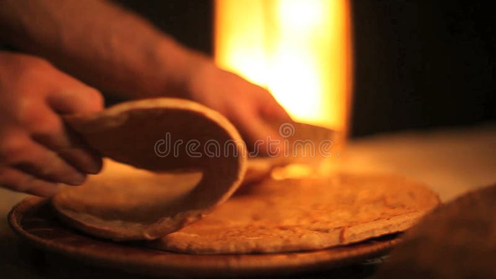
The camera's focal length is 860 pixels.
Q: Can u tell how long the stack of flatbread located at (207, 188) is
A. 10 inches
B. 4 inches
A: A
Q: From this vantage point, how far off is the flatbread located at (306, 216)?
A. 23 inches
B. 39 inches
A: A
